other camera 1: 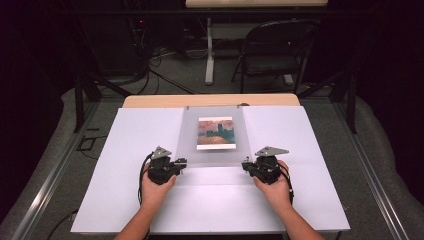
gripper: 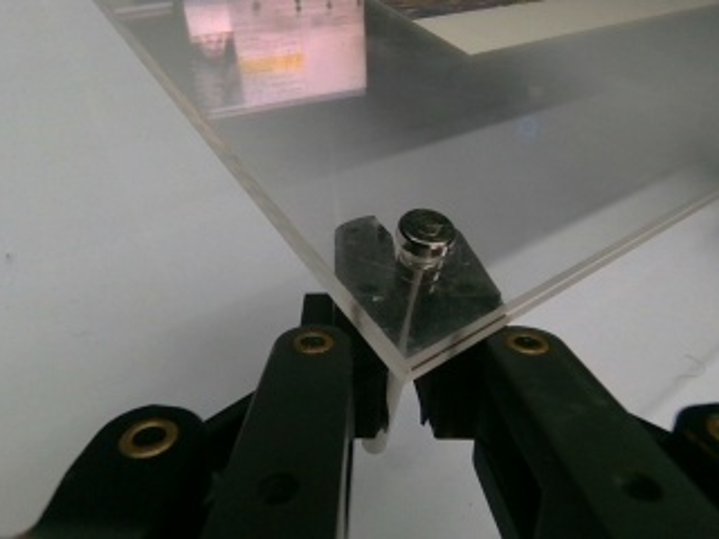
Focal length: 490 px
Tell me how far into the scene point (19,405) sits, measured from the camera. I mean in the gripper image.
4.5 inches.
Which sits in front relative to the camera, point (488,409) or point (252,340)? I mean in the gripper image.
Point (488,409).
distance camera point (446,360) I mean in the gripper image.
2.9 inches.
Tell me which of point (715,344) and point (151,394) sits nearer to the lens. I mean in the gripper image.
Point (151,394).
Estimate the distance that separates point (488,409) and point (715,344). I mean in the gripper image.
6.1 inches.
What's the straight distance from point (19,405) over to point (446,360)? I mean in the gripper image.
4.1 inches.
